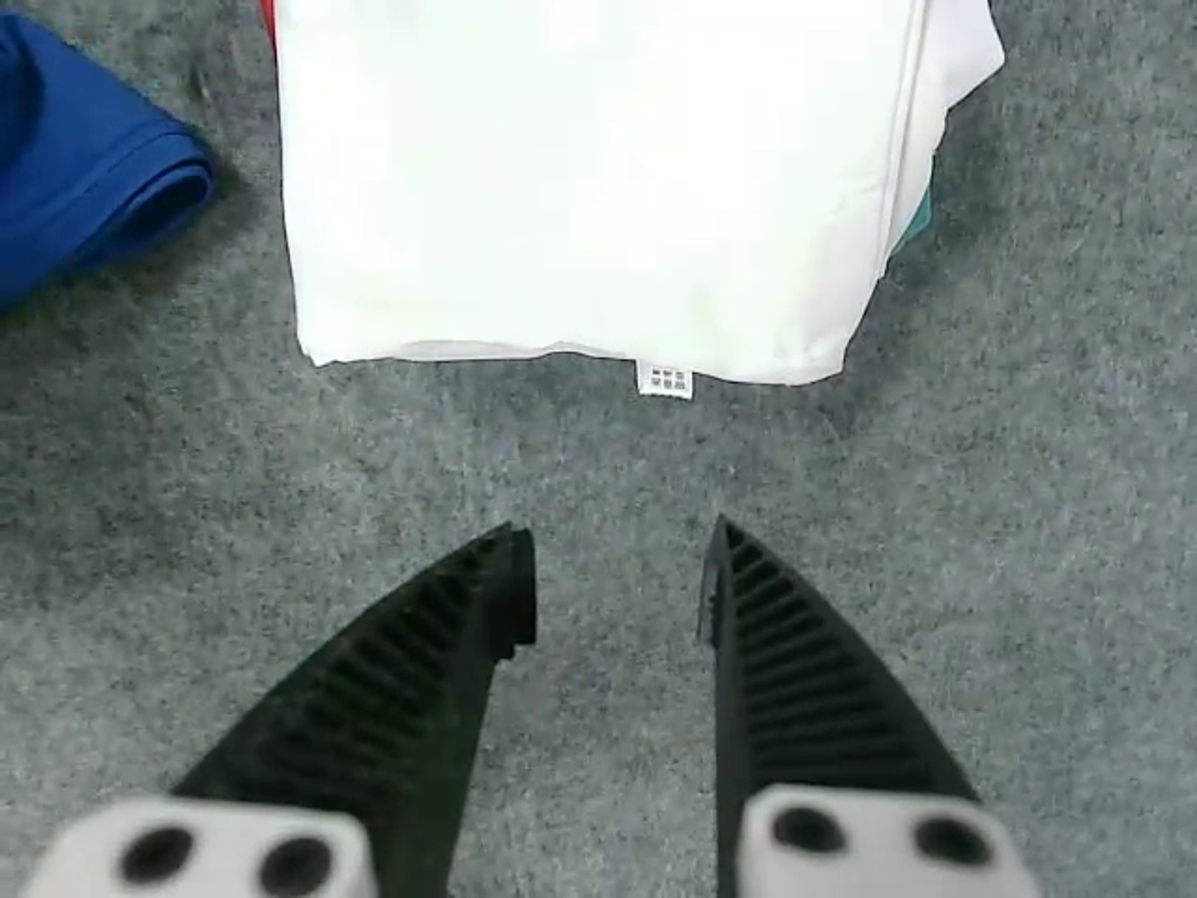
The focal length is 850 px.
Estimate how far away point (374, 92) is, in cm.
20.2
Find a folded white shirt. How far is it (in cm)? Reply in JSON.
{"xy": [599, 188], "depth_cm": 20.6}
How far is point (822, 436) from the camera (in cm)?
28.4
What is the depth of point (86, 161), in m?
0.222
